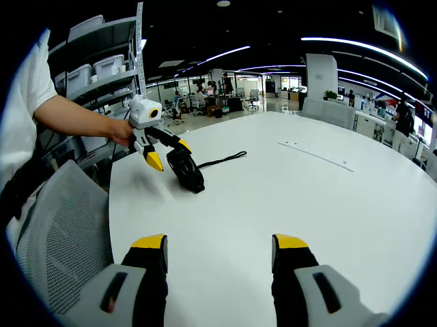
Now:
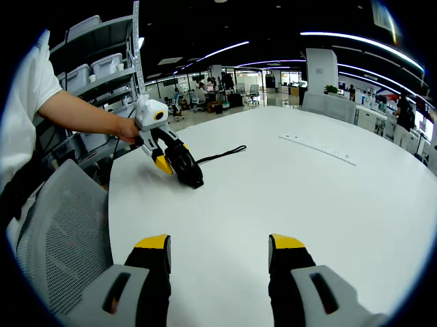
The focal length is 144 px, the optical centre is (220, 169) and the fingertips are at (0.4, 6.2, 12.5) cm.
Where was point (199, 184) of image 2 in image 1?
[200, 188]
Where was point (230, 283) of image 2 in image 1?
[230, 288]
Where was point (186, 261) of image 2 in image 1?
[186, 265]
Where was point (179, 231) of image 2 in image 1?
[178, 235]
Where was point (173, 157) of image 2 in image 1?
[175, 161]
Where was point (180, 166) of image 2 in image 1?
[181, 170]
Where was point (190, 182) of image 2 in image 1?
[191, 187]
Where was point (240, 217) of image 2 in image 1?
[241, 222]
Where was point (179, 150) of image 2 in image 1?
[181, 155]
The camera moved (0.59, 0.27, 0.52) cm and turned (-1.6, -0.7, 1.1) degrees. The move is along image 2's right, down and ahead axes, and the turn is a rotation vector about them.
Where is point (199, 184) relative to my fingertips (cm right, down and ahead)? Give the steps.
Match in image 1: (200, 188)
Lens distortion: small
With the camera's turn undone = (200, 188) rotated by (1.6, 0.7, -1.1) degrees = (202, 184)
Disparity in x = 202 - 199 = 3 px, too small to triangulate
Depth ≈ 30.4 cm
Right of the camera ≈ -4.7 cm
Down from the camera ≈ 3.2 cm
Offset = (right, down, depth) - fingertips = (-4.7, 3.2, 30.4) - (0.4, 6.2, 12.5) = (-5.1, -3.0, 17.9) cm
If I closed now, would that point be between the fingertips? no
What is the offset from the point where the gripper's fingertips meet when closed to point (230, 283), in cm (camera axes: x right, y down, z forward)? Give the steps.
Match in image 1: (230, 288)
Lens distortion: too large to triangulate
Depth ≈ 13.7 cm
Right of the camera ≈ 1.2 cm
Down from the camera ≈ 14.1 cm
Offset = (right, down, depth) - fingertips = (1.2, 14.1, 13.7) - (0.4, 6.2, 12.5) = (0.8, 7.9, 1.2) cm
If I closed now, would that point be between the fingertips? no
